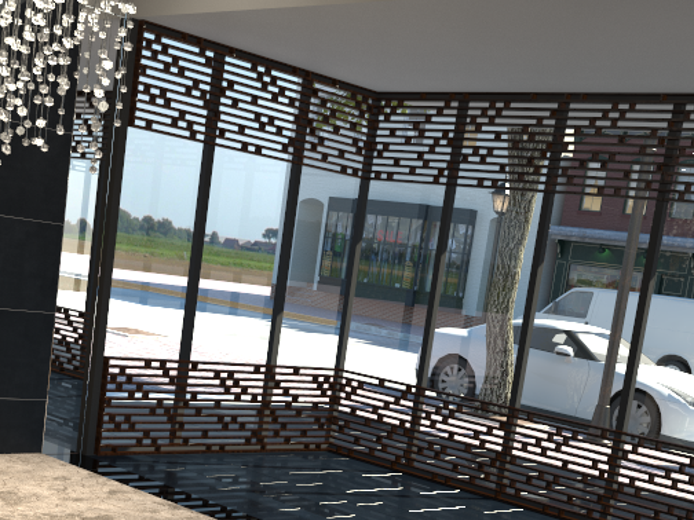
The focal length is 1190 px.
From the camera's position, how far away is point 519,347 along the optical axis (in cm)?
828

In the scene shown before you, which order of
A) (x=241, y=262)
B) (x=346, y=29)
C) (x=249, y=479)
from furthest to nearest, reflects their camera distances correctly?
(x=241, y=262) → (x=249, y=479) → (x=346, y=29)

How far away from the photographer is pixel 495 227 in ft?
28.2

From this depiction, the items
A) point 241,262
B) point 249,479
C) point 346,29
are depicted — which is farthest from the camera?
point 241,262

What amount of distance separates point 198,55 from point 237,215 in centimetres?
113

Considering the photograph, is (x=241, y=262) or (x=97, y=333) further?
(x=241, y=262)

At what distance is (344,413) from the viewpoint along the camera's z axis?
30.5 ft

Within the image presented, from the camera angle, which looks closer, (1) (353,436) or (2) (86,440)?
(2) (86,440)

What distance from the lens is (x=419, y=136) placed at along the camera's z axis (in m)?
9.06

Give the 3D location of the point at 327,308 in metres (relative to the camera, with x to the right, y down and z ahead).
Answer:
(-0.16, 0.39, 9.37)

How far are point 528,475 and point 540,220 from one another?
5.72 feet

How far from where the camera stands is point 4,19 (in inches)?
241

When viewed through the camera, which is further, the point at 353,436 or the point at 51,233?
the point at 353,436

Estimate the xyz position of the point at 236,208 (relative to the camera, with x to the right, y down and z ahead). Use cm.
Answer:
(-79, -35, 863)

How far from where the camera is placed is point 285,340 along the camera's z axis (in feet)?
29.8

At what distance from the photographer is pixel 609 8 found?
5793 millimetres

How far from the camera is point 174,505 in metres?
6.59

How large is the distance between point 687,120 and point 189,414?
12.5 ft

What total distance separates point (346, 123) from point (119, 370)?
2658 mm

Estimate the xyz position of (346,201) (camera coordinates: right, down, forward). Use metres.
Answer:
(-0.01, -0.43, 9.41)

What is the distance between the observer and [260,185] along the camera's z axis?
8.78 meters

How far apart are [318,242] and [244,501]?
2.75 metres

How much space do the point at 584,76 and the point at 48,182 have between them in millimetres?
3346
